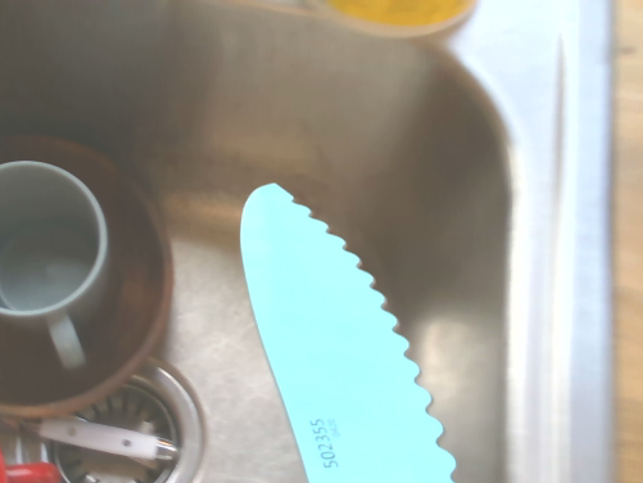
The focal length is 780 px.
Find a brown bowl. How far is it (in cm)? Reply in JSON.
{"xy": [14, 373], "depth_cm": 47.8}
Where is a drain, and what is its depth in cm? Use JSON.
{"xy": [107, 473], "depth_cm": 50.5}
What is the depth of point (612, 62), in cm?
36.6
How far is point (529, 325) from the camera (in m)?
0.331
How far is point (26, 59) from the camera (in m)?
0.456
